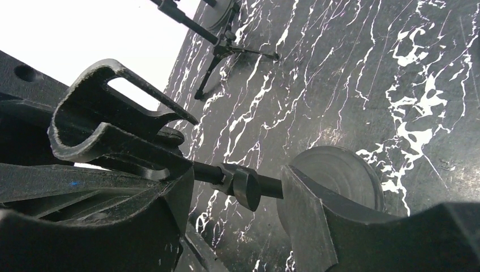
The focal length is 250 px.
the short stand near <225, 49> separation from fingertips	14 in
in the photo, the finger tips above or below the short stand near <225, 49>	below
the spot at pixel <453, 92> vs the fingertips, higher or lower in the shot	higher
